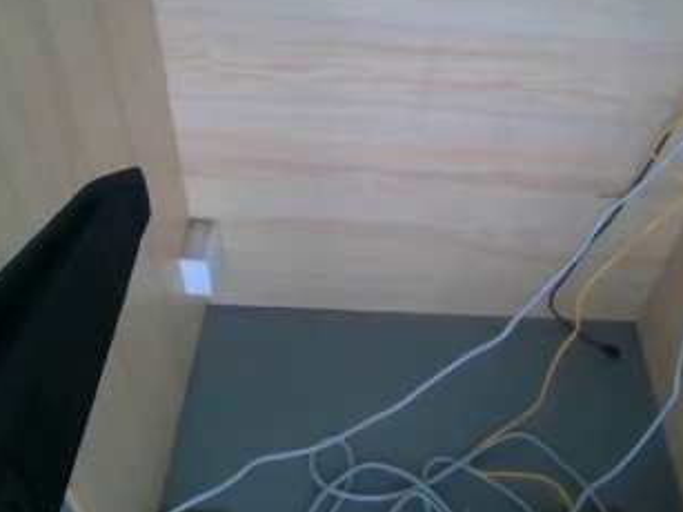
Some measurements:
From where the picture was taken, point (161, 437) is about 104.1 centimeters away.
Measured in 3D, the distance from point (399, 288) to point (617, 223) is 35.2 centimeters.
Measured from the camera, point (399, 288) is 122.5 centimeters away.
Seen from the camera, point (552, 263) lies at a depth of 117.4 centimeters.
